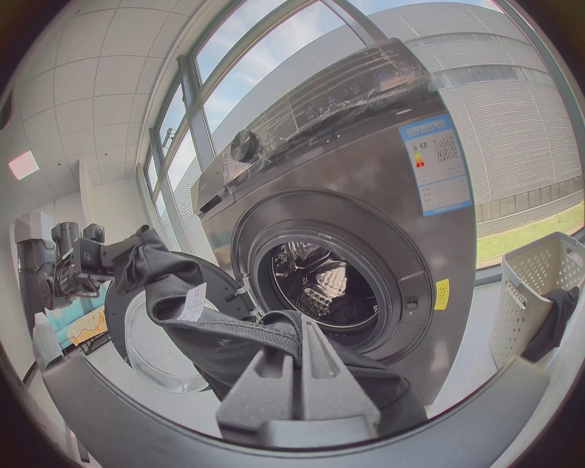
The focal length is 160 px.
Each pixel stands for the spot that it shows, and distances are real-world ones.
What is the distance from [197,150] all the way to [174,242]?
6.450 feet

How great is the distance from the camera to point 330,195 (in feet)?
0.719

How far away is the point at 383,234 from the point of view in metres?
0.200

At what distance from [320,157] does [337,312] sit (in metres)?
0.447

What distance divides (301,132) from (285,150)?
3.7 cm

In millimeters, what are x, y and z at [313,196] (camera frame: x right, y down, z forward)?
(31, -57, 233)

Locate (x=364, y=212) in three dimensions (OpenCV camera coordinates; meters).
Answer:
(0.096, -0.029, 0.202)

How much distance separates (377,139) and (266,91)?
123.4 centimetres

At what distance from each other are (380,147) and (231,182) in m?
0.269

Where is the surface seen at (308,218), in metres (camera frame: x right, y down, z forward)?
(0.024, -0.025, 0.258)

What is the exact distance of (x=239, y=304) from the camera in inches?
15.54

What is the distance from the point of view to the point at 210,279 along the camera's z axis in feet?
1.205

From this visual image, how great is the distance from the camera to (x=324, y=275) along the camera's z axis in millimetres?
637

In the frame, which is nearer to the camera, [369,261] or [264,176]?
[369,261]

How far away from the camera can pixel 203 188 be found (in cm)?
37.8

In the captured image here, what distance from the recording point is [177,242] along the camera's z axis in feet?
7.711

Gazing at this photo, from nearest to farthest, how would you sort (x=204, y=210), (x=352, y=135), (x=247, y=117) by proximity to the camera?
1. (x=352, y=135)
2. (x=204, y=210)
3. (x=247, y=117)

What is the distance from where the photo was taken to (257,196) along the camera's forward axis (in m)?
0.287

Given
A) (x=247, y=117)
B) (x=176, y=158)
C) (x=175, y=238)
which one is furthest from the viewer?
(x=175, y=238)

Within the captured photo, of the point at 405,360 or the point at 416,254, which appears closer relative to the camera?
the point at 416,254

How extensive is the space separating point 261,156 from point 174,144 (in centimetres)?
237.7

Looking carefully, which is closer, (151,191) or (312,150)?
(312,150)

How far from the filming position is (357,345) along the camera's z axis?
290 millimetres
